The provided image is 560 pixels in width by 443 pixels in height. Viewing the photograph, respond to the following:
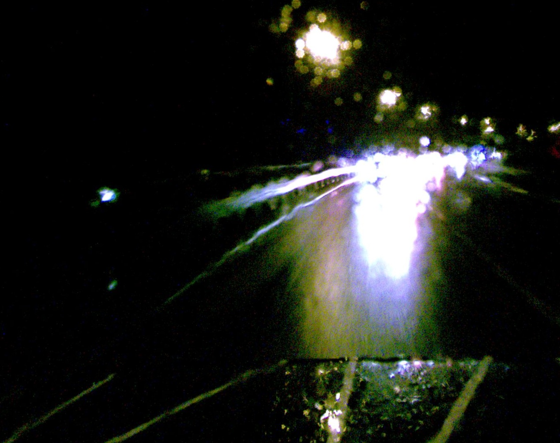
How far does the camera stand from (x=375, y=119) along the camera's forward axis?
49.0 m

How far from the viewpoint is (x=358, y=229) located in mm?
8711

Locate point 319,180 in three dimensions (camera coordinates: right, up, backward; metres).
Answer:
(1.66, 1.75, -17.43)

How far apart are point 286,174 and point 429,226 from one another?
1492 centimetres

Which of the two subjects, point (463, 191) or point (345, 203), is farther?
point (463, 191)

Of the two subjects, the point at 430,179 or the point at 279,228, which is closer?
the point at 279,228

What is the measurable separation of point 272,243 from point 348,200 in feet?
22.5

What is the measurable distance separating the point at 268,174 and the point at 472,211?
38.0ft

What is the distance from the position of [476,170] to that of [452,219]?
23.5 metres

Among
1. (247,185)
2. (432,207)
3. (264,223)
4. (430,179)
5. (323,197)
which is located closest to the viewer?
(264,223)

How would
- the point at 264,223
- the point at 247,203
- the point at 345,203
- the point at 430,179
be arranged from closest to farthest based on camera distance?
the point at 247,203 → the point at 264,223 → the point at 345,203 → the point at 430,179

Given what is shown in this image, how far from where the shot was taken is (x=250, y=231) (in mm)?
8914

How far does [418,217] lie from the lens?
9.72 m

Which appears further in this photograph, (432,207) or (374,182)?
(374,182)

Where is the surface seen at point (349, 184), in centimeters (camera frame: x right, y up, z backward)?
(364, 190, -2111)

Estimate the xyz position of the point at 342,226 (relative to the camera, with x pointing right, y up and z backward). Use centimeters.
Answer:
(142, -13, -930)

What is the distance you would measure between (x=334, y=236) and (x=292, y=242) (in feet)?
2.86

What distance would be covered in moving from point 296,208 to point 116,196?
17.1ft

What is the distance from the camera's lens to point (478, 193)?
14.6 m

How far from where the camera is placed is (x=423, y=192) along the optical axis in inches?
628

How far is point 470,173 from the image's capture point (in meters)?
27.4

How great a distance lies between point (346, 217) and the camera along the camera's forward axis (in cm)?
1052

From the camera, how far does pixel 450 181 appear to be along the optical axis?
67.1 feet
